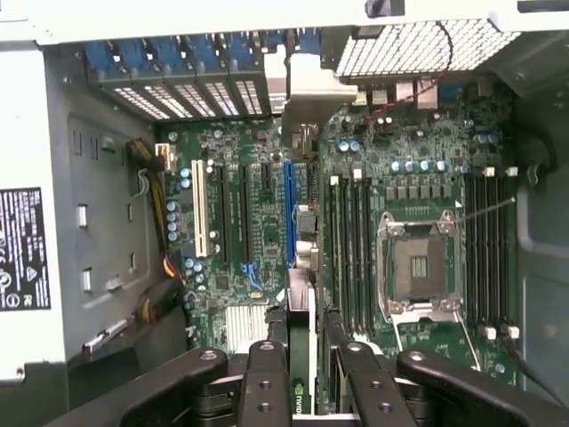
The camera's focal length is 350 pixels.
<question>In terms of distance from the camera, by what margin does the spot at pixel x=517, y=143 exceed the spot at pixel x=43, y=35? Tell me briefly.</question>
<answer>Roughly 13.9 cm.</answer>
<question>How far away from the viewer does the spot at pixel x=519, y=381 sit? Tell me briefly.</question>
<answer>32.2 cm or so.</answer>
<question>Tell me how far into the scene the spot at pixel x=253, y=152 sits, measured from the camera. Tell me briefly.</question>
<answer>Estimated at 32.2 cm.</answer>
